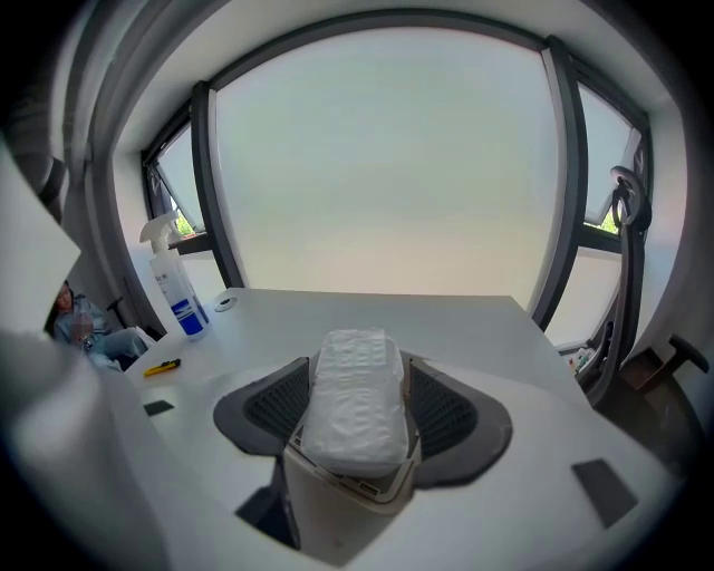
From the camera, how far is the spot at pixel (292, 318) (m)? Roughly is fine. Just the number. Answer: 0.31
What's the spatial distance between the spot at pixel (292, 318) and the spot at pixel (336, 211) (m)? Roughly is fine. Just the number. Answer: 0.49
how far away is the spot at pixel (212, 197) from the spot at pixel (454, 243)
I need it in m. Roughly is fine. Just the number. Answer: 1.13
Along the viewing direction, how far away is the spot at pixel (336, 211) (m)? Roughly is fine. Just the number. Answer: 0.64
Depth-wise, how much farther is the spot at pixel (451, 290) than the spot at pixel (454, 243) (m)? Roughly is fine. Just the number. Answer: 0.09
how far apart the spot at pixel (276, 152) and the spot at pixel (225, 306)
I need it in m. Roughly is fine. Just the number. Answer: 0.64
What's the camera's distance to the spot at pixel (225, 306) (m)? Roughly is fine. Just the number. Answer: 0.37
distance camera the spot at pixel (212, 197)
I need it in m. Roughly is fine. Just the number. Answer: 0.62
